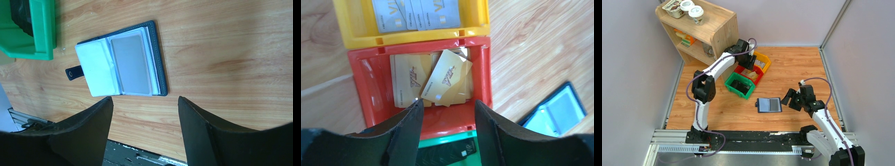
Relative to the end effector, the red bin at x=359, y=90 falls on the left.
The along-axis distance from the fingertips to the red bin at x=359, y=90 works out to 20 millimeters.
